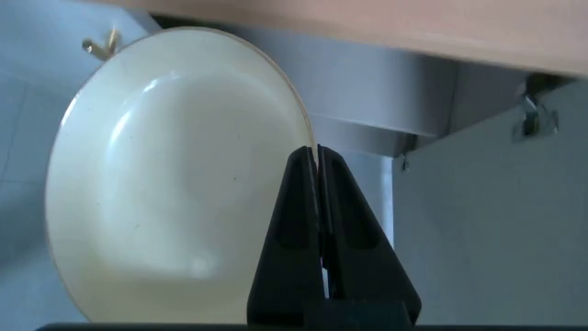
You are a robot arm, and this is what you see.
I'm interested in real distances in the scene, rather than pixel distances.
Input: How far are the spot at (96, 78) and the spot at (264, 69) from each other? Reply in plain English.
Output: The spot at (96, 78) and the spot at (264, 69) sit about 9.1 centimetres from each other.
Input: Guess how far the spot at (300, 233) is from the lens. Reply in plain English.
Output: The camera is separated from the spot at (300, 233) by 9.0 centimetres.
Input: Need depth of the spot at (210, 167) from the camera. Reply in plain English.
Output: Looking through the camera, the spot at (210, 167) is about 18.0 centimetres away.
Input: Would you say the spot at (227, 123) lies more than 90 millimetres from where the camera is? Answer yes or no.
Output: yes
